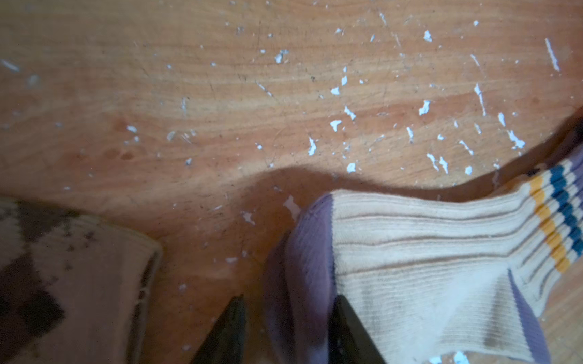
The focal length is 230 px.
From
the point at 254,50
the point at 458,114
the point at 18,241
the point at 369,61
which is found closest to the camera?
the point at 18,241

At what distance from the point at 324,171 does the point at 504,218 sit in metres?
0.121

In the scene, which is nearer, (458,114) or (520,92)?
(458,114)

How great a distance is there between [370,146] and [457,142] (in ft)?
0.214

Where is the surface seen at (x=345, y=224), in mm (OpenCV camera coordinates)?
(25, 18, 108)

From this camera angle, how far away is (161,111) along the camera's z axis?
0.091 m

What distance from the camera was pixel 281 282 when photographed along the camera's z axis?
0.098 metres

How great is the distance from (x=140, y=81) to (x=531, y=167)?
247mm

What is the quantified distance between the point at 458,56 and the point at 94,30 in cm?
19.7

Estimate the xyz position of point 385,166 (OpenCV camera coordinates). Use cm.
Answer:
(5.1, -0.8, 12.6)

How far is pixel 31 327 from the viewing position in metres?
0.071

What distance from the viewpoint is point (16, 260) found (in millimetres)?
72

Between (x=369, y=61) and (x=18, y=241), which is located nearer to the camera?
(x=18, y=241)

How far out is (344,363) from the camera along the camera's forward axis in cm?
7.2

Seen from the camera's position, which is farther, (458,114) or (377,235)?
(458,114)

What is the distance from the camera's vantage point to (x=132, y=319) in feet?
0.265

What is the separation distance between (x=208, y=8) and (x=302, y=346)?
13.4 cm

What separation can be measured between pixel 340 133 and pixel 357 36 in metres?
0.052

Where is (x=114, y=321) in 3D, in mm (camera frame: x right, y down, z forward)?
(-62, 45, 79)

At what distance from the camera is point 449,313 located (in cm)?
12.6

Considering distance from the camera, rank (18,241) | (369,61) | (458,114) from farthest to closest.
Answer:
1. (458,114)
2. (369,61)
3. (18,241)

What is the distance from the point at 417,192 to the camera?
0.434 feet

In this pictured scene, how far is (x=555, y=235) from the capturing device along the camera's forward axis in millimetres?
165
